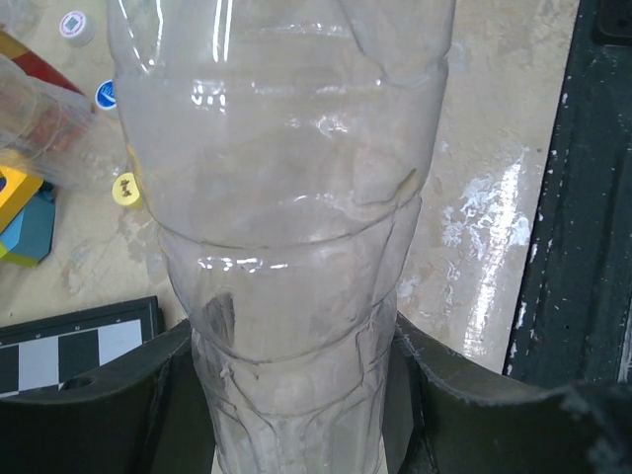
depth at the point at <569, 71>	28 centimetres
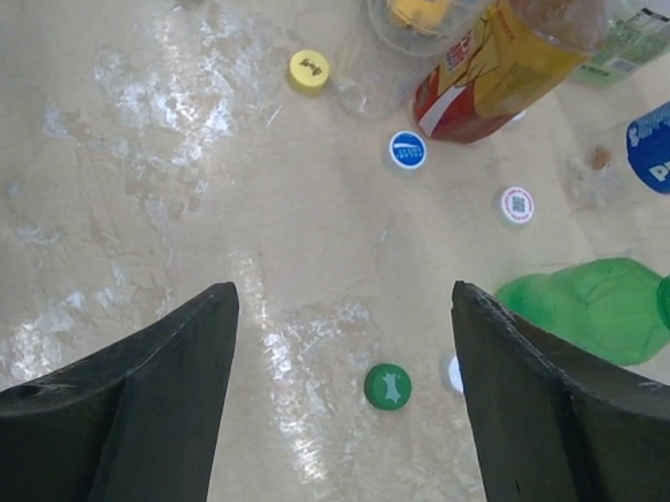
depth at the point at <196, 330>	11 centimetres
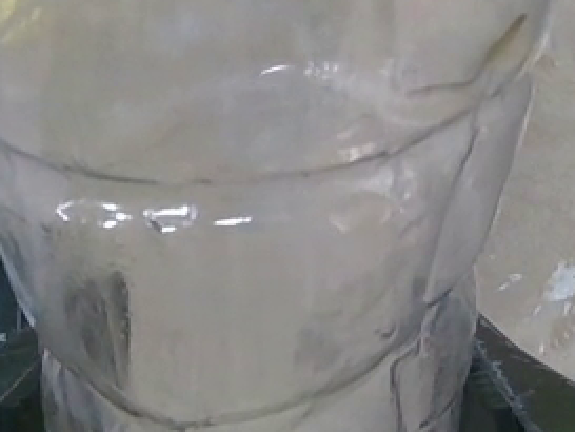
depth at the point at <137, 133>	6 centimetres
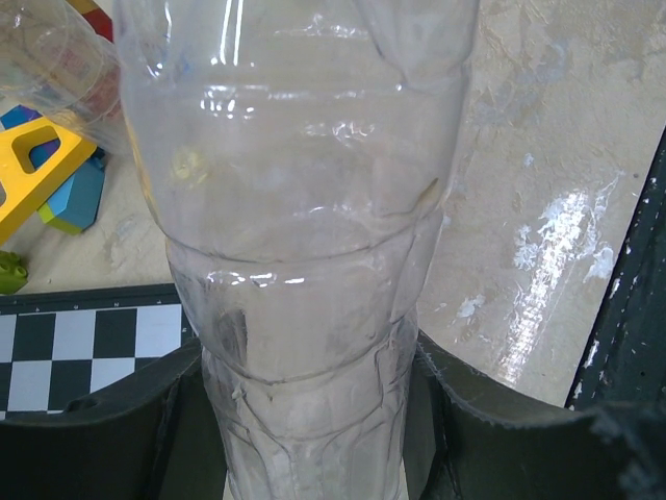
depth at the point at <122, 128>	28 centimetres
